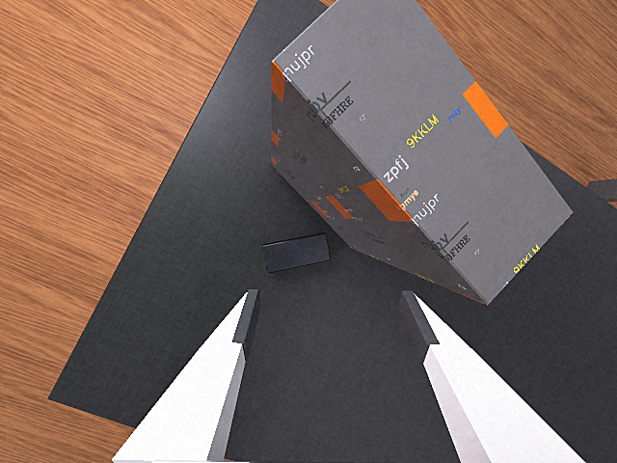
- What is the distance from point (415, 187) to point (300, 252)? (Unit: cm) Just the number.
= 18.0
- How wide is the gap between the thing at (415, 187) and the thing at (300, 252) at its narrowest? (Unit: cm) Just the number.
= 1.1
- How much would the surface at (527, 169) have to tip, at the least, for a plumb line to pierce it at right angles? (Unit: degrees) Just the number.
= 0
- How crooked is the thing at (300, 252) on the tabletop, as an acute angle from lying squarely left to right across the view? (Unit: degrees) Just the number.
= 10
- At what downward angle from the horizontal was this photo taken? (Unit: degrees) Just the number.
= 81
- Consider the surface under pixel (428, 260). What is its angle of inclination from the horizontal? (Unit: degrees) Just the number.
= 90
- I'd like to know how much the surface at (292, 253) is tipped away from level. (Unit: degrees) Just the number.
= 0
